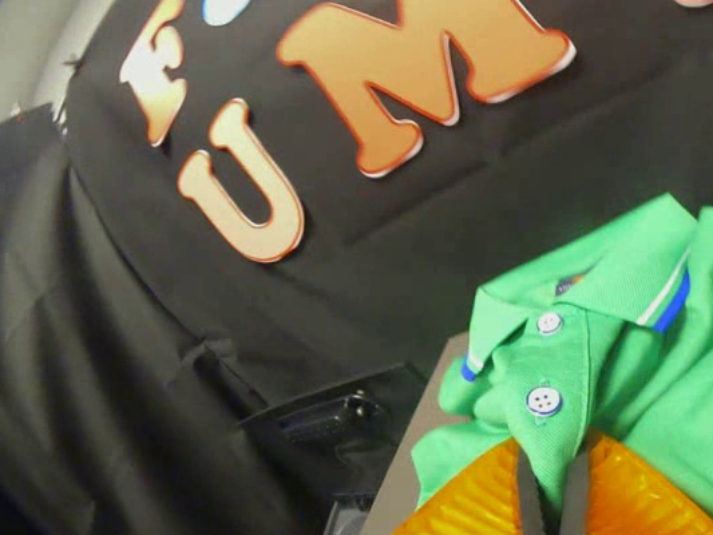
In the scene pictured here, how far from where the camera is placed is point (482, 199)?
60.1cm

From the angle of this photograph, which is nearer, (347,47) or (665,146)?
(665,146)

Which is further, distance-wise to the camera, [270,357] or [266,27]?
[270,357]

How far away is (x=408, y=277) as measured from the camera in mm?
747

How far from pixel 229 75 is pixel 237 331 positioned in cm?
61.7

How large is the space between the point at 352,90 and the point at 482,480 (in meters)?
0.61

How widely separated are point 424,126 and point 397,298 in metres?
0.35

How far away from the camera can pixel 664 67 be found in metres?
0.38

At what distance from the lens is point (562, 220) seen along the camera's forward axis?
559 mm

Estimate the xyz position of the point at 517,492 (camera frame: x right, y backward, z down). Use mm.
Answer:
(34, -93, 67)

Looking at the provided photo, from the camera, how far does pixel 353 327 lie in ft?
2.91

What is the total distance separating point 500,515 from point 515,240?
577 millimetres

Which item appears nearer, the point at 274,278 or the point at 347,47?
the point at 347,47

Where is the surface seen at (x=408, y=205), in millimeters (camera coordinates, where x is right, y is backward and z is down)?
(77, -663, -108)

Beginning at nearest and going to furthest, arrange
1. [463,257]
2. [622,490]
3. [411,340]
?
[622,490] → [463,257] → [411,340]

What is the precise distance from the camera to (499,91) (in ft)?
1.65

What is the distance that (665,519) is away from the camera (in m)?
0.07

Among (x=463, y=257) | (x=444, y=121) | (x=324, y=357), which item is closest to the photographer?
(x=444, y=121)

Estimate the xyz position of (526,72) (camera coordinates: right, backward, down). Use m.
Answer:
(0.191, -0.472, -0.284)

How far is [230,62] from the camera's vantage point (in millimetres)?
689

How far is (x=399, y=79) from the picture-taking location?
558 mm

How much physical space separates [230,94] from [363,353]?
63.9 cm

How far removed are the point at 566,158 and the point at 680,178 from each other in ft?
0.52
